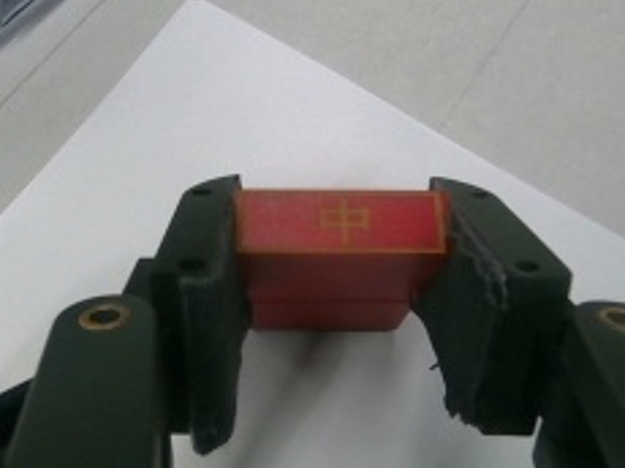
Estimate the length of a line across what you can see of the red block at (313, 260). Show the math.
Actual size ≈ 2.8 cm
Opposite edges: (242, 259), (440, 262)
Size in the image = sqrt((440 - 242)^2 + (262 - 259)^2) = 198 px
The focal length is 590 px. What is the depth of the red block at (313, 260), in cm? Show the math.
Depth = focal length * actual size / size in the image = 590 * 2.8 / 198 = 8.3 cm
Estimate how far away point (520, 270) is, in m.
0.071
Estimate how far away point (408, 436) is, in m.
0.120
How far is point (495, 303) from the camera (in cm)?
7.3
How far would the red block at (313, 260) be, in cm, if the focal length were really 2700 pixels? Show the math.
Depth = focal length * actual size / size in the image = 2700 * 2.8 / 198 = 38.2 cm
